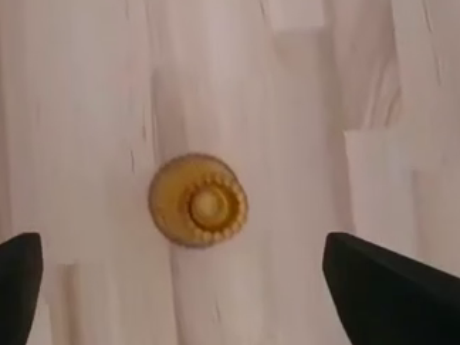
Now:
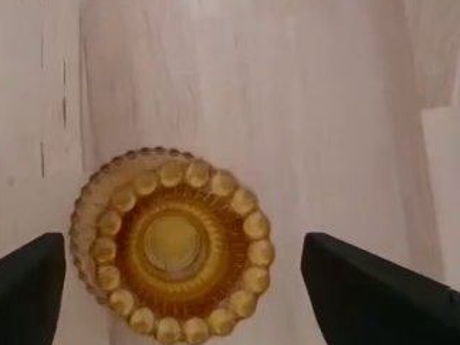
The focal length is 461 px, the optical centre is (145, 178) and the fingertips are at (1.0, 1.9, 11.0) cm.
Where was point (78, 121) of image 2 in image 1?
[152, 138]
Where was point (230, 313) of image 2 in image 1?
[231, 230]
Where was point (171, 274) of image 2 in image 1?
[207, 216]
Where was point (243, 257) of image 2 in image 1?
[237, 209]
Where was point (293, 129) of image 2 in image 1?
[270, 143]
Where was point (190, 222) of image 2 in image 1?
[214, 195]
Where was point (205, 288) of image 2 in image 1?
[222, 221]
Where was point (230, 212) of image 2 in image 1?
[231, 192]
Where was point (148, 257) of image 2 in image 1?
[202, 212]
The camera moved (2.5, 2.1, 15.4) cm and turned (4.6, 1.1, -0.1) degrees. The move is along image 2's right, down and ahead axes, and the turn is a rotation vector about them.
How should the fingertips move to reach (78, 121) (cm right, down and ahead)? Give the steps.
In image 1: (152, 138)
Lens distortion: small
With the camera's turn undone = (152, 138) rotated by (-4.6, -1.1, 0.1) degrees = (143, 175)
Parallax in x = 143 - 78 = 65 px
Pixels from centre = 143 - 145 = -2 px
Depth = (focal length × move right - pixels from centre × move ahead) / parallax = (461 × 2.5 - (-2) × 15.4) / 65 = (1152.5 - (-30.8)) / 65 = 1183.3 / 65 = 18.2 cm
Right of the camera = (x - centre x) × depth / focal length = (78 - 145) × 18.2 / 461 = -2.6 cm
Down from the camera = (y - centre y) × depth / focal length = (121 - 178) × 18.2 / 461 = -2.3 cm
From the fingertips = (right, down, depth) - fingertips = (-2.6, -2.3, 18.2) - (1.0, 1.9, 11.0) = (-3.6, -4.2, 7.2) cm
If I closed now, would that point be between the fingertips? no
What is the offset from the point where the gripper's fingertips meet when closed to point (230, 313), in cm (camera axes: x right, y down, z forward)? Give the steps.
In image 1: (231, 230)
Lens distortion: small
With the camera's turn undone = (231, 230) rotated by (-4.6, -1.1, 0.1) degrees = (223, 268)
Parallax in y = 268 - 313 = -45 px
Pixels from centre = 268 - 178 = 90 px
Depth = (focal length × move down - pixels from centre × move ahead) / parallax = (461 × 2.1 - 90 × 15.4) / (-45) = (968.1 - 1386) / (-45) = -417.9 / (-45) = 9.3 cm
Right of the camera = (x - centre x) × depth / focal length = (230 - 145) × 9.3 / 461 = 1.7 cm
Down from the camera = (y - centre y) × depth / focal length = (313 - 178) × 9.3 / 461 = 2.7 cm
From the fingertips = (right, down, depth) - fingertips = (1.7, 2.7, 9.3) - (1.0, 1.9, 11.0) = (0.7, 0.8, -1.7) cm
If I closed now, would that point be between the fingertips? yes
